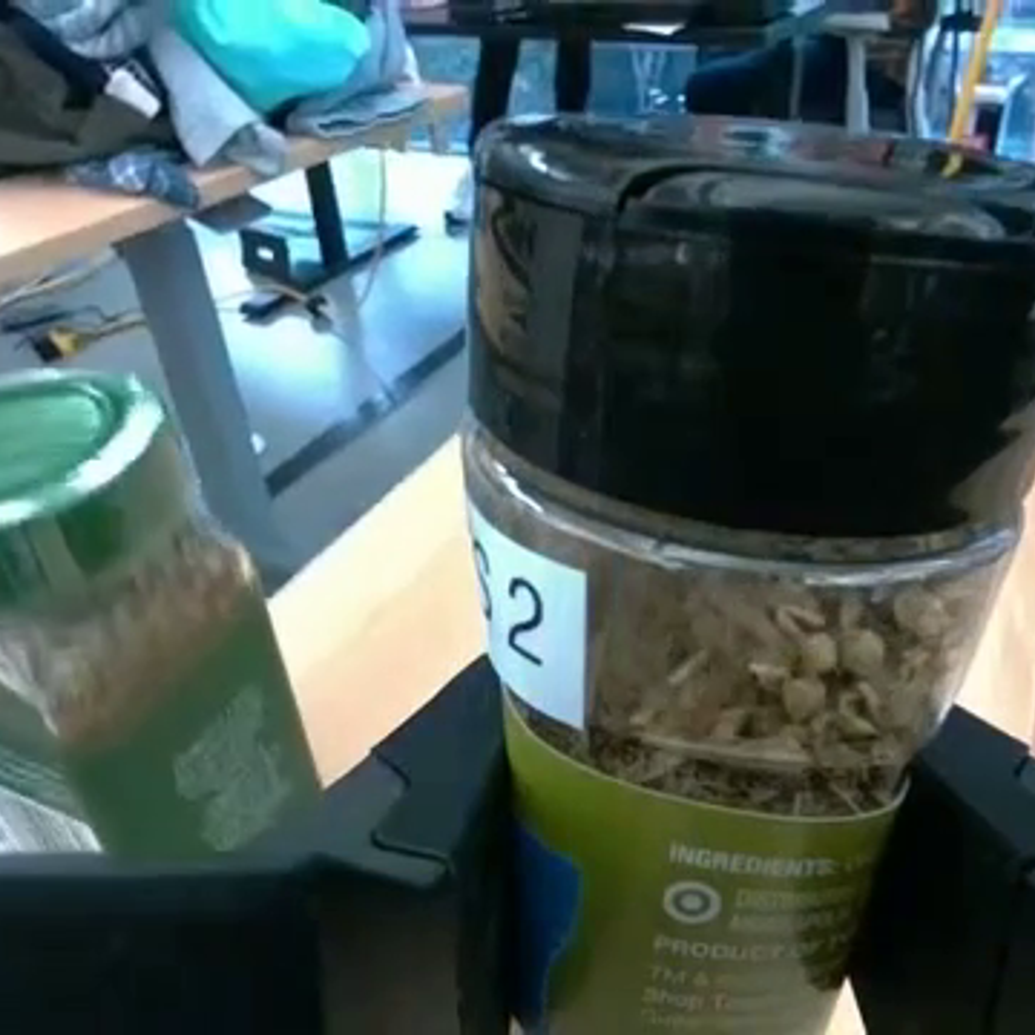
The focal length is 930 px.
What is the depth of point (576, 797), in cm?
7.2
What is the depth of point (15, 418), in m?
0.136
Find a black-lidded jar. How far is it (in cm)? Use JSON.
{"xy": [783, 306], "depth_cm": 5.3}
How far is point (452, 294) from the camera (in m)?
2.939
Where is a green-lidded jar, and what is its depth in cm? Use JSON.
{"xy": [79, 631], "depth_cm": 12.6}
